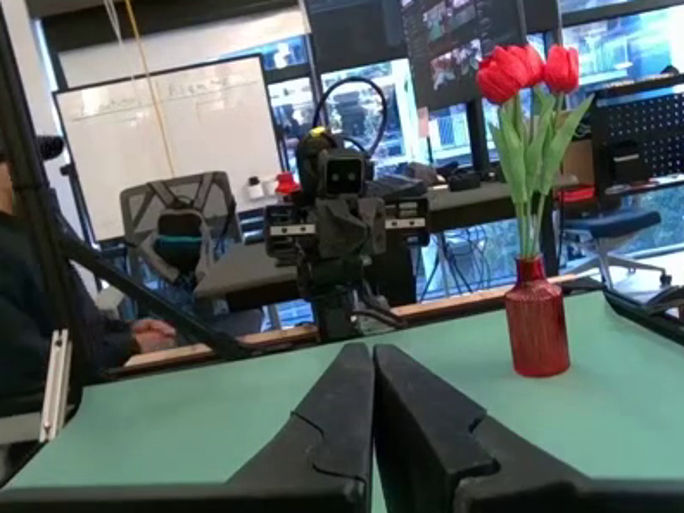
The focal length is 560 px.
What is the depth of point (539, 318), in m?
0.58
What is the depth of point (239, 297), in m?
1.11
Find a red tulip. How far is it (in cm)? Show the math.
Position in the image: (563, 69)
Edge pixels: (560, 47), (560, 92)
Apparent span = 92 - 47 = 45 px
Real span ≈ 4.5 cm
Depth = focal length × real span / apparent span = 560 × 4.5 / 45 = 56.0 cm
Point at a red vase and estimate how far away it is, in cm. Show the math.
Position in the image: (532, 299)
Edge pixels: (527, 259), (544, 375)
Apparent span = √((544 - 527)² + (375 - 259)²) = 117 px
Real span ≈ 12.5 cm
Depth = focal length × real span / apparent span = 560 × 12.5 / 117 = 59.8 cm
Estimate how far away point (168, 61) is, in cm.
351.1
